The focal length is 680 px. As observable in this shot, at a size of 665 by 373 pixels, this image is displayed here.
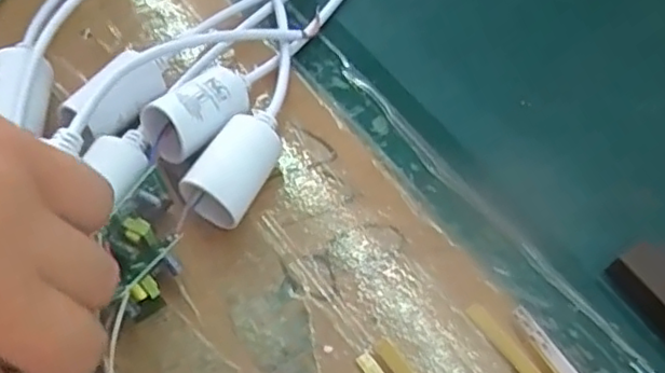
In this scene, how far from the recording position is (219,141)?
0.29 metres

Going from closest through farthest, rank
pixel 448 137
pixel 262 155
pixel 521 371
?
pixel 521 371, pixel 262 155, pixel 448 137

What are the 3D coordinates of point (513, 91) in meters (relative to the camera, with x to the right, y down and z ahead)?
(0.095, -0.050, 0.357)

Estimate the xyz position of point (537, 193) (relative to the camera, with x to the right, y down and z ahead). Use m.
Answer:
(0.098, 0.003, 0.327)

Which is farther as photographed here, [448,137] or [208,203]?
[448,137]

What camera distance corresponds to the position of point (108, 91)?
0.29m

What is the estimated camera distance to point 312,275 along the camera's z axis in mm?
290

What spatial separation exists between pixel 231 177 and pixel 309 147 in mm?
48

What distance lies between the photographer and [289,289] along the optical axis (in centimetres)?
28.7

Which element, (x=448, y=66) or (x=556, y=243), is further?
(x=448, y=66)

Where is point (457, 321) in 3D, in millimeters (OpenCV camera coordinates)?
(52, 56, 282)

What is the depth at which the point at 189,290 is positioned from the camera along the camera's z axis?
28.6cm

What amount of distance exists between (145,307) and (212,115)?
3.39 inches

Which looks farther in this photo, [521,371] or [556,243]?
[556,243]

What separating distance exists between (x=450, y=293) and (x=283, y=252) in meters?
0.07

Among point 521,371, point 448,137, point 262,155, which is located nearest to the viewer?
point 521,371

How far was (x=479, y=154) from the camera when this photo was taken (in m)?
0.34

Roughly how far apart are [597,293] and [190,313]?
174mm

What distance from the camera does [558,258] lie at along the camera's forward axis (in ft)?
0.99

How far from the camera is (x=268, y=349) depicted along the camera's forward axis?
0.898 ft

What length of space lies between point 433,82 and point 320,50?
0.06m

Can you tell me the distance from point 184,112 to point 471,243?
0.14 metres

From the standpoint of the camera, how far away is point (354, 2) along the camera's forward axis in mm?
373
